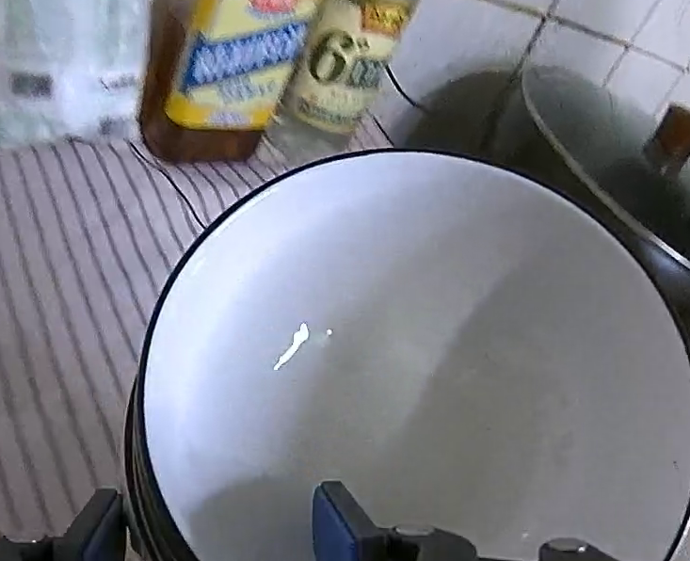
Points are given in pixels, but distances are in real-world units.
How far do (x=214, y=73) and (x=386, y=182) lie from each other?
10.20 inches

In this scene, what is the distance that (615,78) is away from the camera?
72.0cm

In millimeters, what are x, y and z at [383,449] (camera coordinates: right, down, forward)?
(10, 41, 171)

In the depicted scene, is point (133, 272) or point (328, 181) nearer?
point (328, 181)

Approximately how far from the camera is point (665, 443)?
0.143 meters

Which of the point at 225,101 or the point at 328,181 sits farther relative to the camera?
the point at 225,101

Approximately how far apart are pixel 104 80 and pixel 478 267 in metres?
0.288

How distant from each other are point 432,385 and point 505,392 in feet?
0.061

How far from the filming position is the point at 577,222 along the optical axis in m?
0.162

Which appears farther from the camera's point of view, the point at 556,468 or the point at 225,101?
the point at 225,101

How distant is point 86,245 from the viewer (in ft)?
1.151

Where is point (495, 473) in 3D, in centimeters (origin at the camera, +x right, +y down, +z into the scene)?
(3.8, 4.6, 16.6)

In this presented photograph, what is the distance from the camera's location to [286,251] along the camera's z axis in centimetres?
16.2

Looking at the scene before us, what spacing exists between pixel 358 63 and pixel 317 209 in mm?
303

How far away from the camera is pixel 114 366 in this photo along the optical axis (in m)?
0.308

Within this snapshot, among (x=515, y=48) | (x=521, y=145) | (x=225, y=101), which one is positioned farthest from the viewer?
(x=515, y=48)

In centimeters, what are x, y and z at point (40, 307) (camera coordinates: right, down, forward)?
(-14.3, 1.1, 31.2)

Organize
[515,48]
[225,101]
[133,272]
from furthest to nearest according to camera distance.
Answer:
[515,48], [225,101], [133,272]

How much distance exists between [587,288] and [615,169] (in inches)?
13.29

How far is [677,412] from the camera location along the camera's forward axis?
143 millimetres

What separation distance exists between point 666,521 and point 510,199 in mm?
82

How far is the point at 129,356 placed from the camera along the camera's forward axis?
31.5cm

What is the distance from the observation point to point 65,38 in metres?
0.349
